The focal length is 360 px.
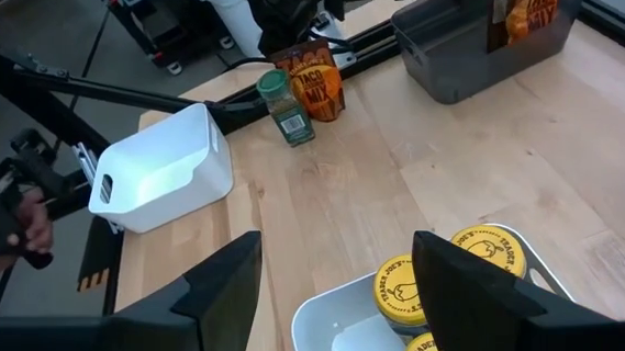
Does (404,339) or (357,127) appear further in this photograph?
(357,127)

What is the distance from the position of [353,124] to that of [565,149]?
0.252 m

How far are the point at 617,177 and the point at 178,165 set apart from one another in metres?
0.574

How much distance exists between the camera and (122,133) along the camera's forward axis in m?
2.181

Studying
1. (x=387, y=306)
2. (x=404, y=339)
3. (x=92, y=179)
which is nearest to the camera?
(x=387, y=306)

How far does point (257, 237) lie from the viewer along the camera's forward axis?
0.320ft

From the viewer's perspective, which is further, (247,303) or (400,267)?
(400,267)

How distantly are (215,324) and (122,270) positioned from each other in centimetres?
52.3

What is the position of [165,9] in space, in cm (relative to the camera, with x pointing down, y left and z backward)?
(-109.9, 97.5, -234.3)

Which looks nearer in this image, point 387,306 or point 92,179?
point 387,306

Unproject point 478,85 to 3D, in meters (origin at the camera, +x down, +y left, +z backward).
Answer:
(-0.115, -0.211, -0.459)

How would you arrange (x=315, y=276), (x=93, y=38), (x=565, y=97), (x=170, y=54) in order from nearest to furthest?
1. (x=315, y=276)
2. (x=565, y=97)
3. (x=170, y=54)
4. (x=93, y=38)

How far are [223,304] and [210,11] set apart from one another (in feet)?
8.767

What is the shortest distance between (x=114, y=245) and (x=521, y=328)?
1.960 feet

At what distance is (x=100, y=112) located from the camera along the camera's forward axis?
7.961 ft

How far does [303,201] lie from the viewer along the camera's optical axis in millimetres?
463

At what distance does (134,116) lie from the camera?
7.364ft

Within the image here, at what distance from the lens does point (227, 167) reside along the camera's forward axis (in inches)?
20.69

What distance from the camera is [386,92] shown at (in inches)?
20.87

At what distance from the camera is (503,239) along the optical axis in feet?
0.784

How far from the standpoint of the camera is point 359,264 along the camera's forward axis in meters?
0.385

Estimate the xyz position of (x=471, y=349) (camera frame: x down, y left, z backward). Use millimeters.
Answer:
(37, -34, -75)

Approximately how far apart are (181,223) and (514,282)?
0.505 metres
